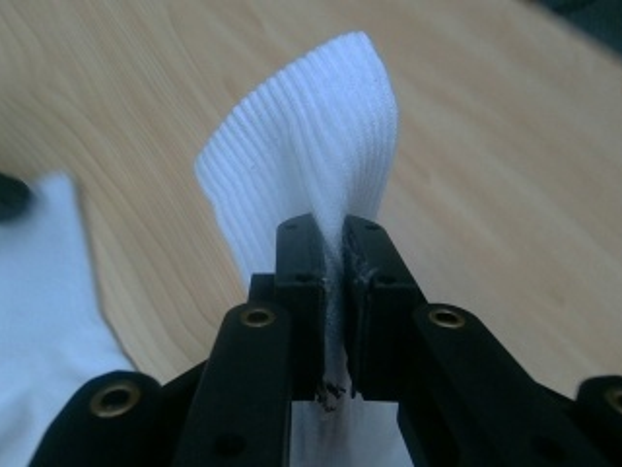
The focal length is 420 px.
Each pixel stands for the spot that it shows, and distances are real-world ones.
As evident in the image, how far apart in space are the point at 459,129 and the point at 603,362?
0.507 ft

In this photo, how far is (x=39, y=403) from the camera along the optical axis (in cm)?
18.6

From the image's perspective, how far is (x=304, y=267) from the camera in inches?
3.25

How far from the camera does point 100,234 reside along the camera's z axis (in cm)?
23.1

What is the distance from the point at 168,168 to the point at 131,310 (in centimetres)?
9.0

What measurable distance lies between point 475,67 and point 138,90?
23.9 centimetres

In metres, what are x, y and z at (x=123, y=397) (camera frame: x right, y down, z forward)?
(-0.027, 0.023, 0.058)

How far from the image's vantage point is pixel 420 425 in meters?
0.069

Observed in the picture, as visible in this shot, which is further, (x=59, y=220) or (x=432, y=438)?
(x=59, y=220)

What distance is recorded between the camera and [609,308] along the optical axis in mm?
229

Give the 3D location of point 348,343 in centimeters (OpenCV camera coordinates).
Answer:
(0.7, 2.2, 8.5)

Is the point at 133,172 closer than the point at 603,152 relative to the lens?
Yes

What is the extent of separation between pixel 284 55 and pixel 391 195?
13.7 cm

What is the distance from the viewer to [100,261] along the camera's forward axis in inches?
8.77

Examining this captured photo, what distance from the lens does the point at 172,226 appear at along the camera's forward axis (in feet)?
0.774

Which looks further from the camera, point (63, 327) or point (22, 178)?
point (22, 178)

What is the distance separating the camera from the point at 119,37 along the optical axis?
307 mm
